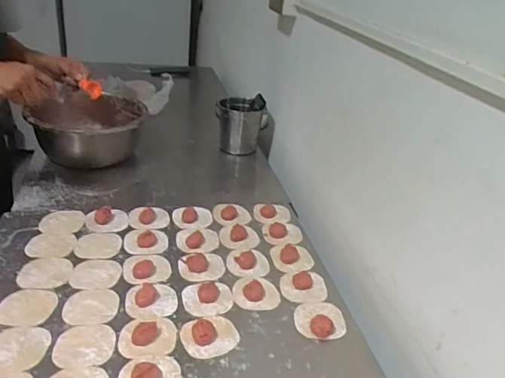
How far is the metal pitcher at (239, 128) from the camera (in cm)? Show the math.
Edges: (240, 97), (240, 155)
True size ≈ 17.3 cm
Size in the image = 155 - 97 = 58 px
Focal length ≈ 450 px
Depth = focal length * true size / size in the image = 450 * 17.3 / 58 = 134.2 cm
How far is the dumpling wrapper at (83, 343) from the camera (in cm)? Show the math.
Edges: (52, 349), (115, 344)
True size ≈ 9.2 cm
Size in the image = sqrt((115 - 52)^2 + (349 - 344)^2) = 63 px
Depth = focal length * true size / size in the image = 450 * 9.2 / 63 = 65.7 cm
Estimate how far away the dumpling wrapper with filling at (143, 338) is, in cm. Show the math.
Edges: (117, 341), (177, 334)
True size ≈ 9.0 cm
Size in the image = sqrt((177 - 117)^2 + (341 - 334)^2) = 60 px
Depth = focal length * true size / size in the image = 450 * 9.0 / 60 = 67.5 cm
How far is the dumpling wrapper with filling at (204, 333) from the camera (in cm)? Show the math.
Edges: (179, 337), (239, 337)
True size ≈ 9.3 cm
Size in the image = 239 - 179 = 60 px
Depth = focal length * true size / size in the image = 450 * 9.3 / 60 = 69.8 cm
